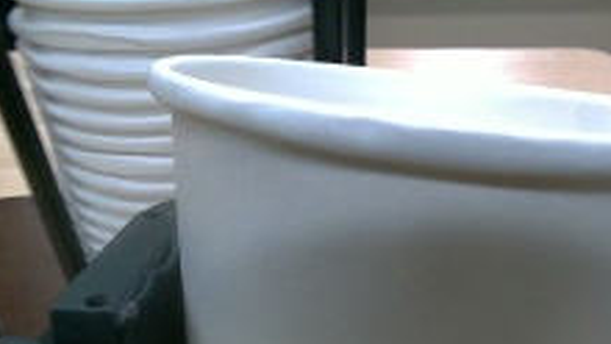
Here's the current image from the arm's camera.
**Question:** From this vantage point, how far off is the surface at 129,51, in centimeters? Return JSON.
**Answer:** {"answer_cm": 12.7}

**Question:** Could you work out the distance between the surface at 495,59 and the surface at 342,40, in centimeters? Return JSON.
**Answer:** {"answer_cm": 34.8}

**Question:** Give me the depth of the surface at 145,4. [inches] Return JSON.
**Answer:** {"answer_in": 4.7}

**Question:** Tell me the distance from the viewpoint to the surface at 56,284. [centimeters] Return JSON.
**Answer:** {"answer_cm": 20.7}

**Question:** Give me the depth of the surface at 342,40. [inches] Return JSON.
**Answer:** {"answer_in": 4.3}

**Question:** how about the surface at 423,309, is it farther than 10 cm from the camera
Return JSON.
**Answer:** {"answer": false}

